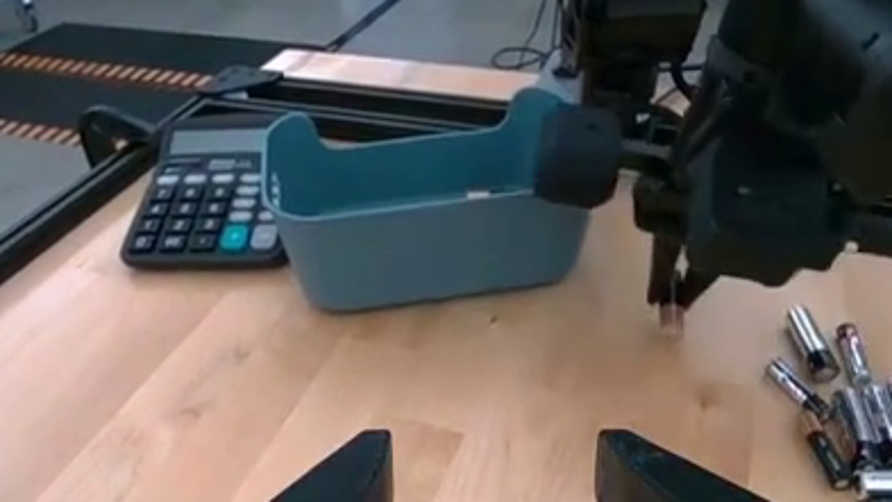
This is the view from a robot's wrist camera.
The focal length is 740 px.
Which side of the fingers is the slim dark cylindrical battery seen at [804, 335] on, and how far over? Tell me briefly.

19.9 centimeters to the right.

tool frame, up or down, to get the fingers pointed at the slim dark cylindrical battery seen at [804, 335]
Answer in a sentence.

Shift down.

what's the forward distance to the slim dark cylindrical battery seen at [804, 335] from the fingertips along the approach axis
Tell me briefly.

29.7 centimeters forward.

